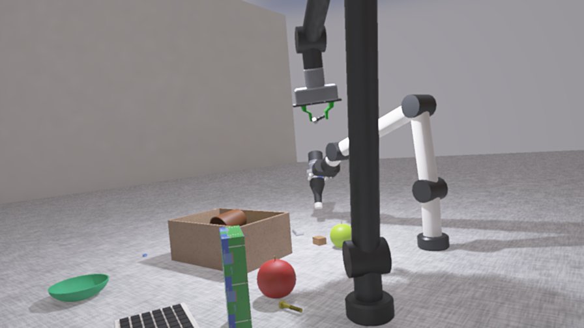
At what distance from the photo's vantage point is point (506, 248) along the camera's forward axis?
3.219 feet

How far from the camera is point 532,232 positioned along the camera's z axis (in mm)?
1117

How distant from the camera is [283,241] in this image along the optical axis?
1066 mm

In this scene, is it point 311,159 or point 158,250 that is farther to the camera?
point 311,159

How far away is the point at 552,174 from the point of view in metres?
2.329

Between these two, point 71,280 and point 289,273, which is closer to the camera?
point 289,273

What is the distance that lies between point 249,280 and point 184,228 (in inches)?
10.92

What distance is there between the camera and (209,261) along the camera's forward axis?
101.4cm

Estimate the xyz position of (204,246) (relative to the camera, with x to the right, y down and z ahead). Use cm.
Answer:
(-23.6, 22.4, 102.3)

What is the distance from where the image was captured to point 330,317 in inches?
26.73

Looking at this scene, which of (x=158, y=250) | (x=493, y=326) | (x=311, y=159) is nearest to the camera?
(x=493, y=326)

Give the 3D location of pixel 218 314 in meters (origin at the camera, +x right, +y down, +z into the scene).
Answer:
(-0.141, 0.288, 0.729)

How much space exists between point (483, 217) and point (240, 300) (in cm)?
107.1

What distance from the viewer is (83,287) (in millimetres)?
920

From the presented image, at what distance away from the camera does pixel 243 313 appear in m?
0.611

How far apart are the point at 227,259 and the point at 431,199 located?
621 mm

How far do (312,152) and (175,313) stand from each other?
0.922 metres
